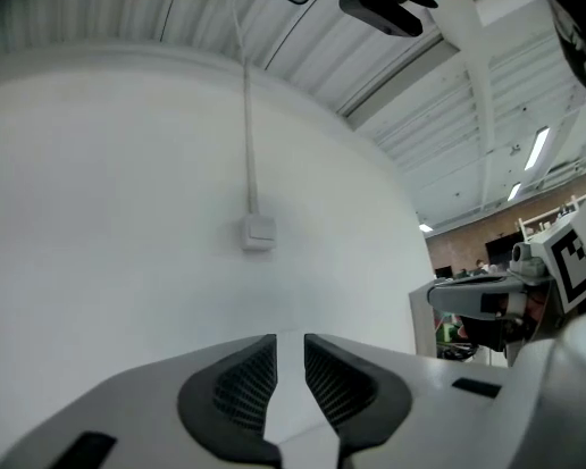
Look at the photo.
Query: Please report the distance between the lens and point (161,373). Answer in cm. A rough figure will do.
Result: 5cm
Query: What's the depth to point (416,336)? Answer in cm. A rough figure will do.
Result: 84cm
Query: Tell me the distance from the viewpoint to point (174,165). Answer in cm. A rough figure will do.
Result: 38cm
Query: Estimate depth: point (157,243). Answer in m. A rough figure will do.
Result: 0.30m
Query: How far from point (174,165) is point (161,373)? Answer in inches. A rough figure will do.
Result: 19in
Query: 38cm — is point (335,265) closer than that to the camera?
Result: No
